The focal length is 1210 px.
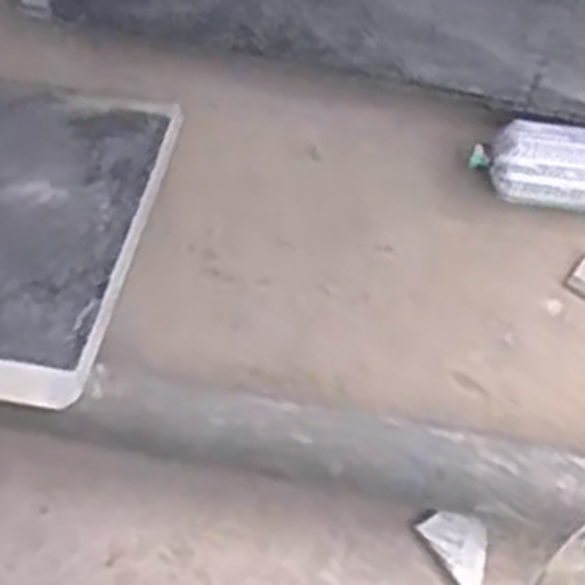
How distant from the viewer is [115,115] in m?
0.771

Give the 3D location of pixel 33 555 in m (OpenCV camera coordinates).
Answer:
(-0.147, 0.150, 0.689)

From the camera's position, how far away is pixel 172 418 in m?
0.662

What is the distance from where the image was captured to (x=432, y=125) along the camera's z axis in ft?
2.516

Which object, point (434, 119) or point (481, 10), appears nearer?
point (481, 10)

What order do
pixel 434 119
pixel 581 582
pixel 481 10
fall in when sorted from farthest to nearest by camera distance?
pixel 434 119 > pixel 481 10 > pixel 581 582

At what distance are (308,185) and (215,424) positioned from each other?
18.1 centimetres

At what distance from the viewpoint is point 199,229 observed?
29.81 inches

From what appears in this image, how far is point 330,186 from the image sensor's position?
76.3 centimetres

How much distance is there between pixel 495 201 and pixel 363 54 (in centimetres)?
12.3

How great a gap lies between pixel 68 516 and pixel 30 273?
141mm

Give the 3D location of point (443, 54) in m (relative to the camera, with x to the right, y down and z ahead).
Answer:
(0.091, -0.143, 0.724)

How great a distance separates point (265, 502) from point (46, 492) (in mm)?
128

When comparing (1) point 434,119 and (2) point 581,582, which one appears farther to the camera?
(1) point 434,119

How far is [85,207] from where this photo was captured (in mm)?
722

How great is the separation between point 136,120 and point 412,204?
0.182 m

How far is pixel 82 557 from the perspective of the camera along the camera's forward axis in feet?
2.255

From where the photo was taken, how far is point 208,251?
75.1 cm

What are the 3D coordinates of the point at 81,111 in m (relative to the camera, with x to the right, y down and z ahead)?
(-0.133, -0.114, 0.769)

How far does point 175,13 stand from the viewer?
752mm

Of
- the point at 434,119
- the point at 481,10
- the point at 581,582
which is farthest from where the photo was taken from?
the point at 434,119

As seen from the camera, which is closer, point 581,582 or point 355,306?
point 581,582

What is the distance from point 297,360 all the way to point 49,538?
17.8 centimetres
